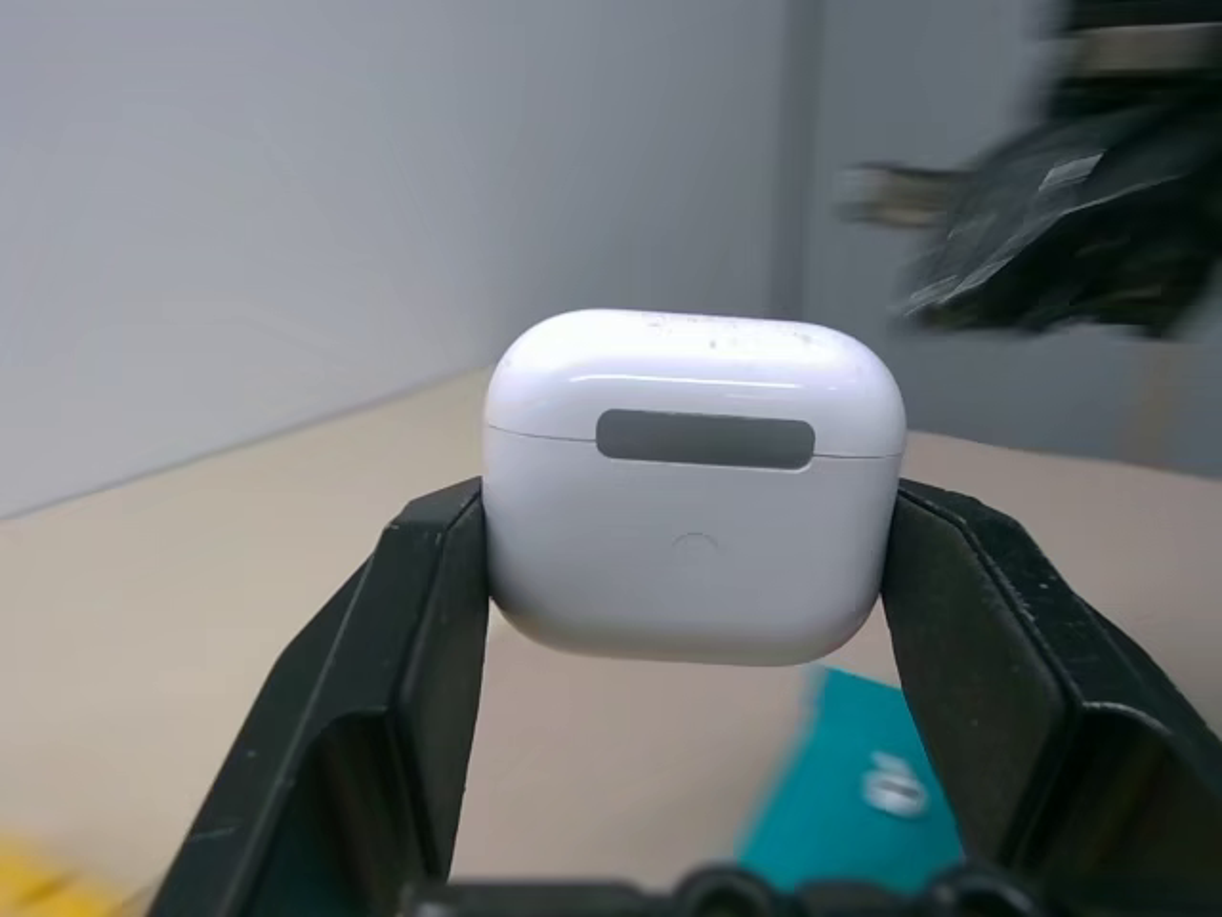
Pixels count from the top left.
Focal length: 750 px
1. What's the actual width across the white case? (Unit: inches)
1.9 in.
